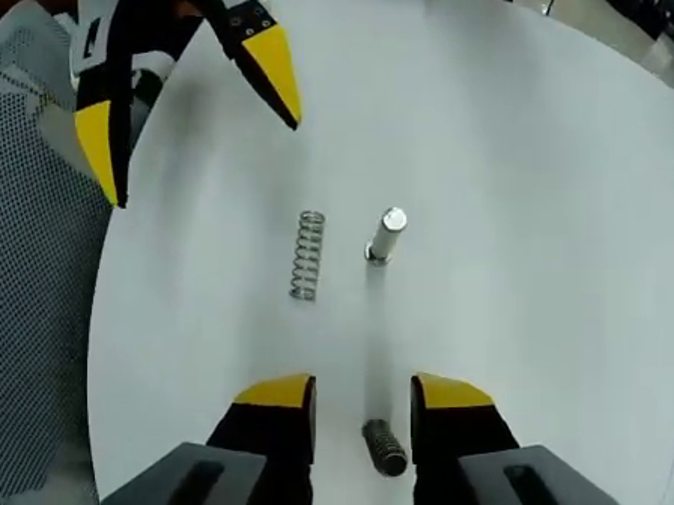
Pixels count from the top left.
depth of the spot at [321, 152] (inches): 8.6
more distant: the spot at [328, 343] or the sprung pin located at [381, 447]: spot at [328, 343]
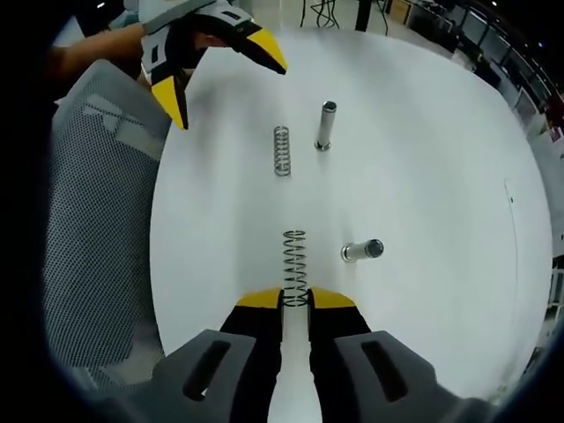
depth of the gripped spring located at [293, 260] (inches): 6.2
